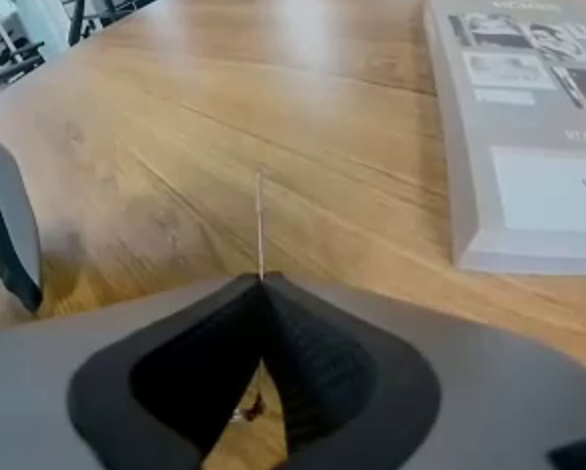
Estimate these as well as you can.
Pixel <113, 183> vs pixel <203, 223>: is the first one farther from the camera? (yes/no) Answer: Yes.
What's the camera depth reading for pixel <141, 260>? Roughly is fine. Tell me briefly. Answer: I'd say 17 cm.
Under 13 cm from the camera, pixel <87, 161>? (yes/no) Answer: No.
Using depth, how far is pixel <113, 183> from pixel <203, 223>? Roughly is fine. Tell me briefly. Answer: 9 cm
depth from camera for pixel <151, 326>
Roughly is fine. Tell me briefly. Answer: I'd say 7 cm.
